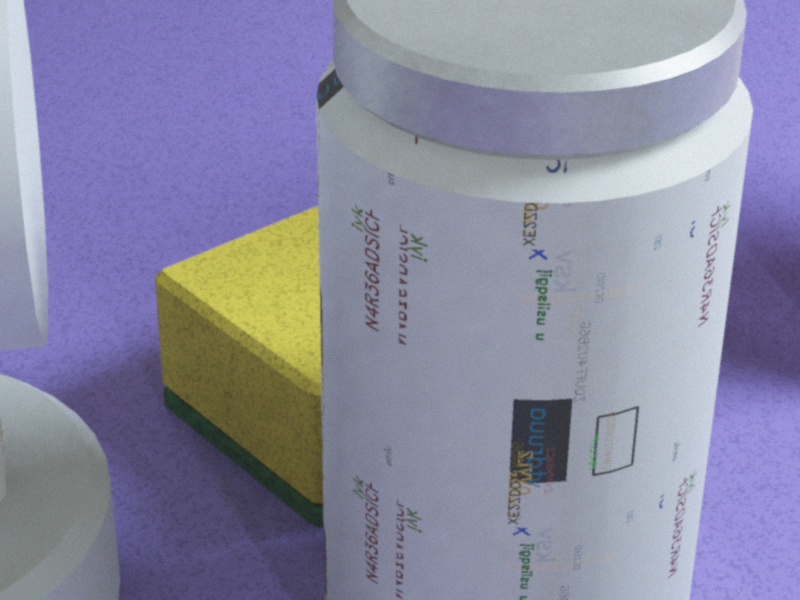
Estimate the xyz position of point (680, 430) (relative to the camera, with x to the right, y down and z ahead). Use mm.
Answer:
(51, 24, 328)

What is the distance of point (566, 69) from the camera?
28.3cm

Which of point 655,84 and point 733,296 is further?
point 733,296

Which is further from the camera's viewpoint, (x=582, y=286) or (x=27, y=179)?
(x=27, y=179)

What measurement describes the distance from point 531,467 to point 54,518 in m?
0.104

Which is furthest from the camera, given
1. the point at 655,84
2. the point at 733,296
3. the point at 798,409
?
the point at 733,296

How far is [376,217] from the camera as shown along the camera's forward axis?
0.994ft

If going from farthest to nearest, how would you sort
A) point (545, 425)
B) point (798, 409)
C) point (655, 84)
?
1. point (798, 409)
2. point (545, 425)
3. point (655, 84)

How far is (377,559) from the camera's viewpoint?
0.344 meters

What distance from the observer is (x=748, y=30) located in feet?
2.114

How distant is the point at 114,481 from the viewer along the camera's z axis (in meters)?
0.430

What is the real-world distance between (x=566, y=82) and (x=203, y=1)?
39.9 centimetres

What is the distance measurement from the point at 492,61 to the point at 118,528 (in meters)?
0.177

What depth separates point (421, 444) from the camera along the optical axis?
321 mm

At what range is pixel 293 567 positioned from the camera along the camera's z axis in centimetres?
40.5

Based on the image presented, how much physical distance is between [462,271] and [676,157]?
3.9cm

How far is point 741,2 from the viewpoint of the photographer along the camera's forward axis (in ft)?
1.011

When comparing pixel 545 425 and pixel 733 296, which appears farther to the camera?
pixel 733 296

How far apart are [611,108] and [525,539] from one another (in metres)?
0.085

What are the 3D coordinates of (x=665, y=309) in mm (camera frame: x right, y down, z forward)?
(45, 2, 307)

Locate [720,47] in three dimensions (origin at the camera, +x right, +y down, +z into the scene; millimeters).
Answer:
(52, -41, 293)

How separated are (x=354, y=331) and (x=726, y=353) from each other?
18.1 centimetres

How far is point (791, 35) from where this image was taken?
2.103ft
